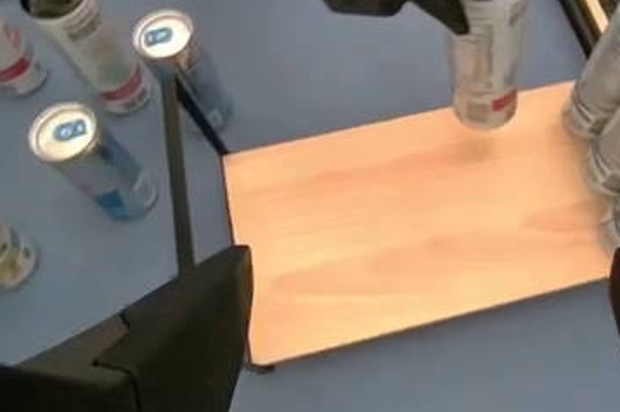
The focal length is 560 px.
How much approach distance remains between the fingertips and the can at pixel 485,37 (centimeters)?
~31.2 centimeters
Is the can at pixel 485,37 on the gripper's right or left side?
right
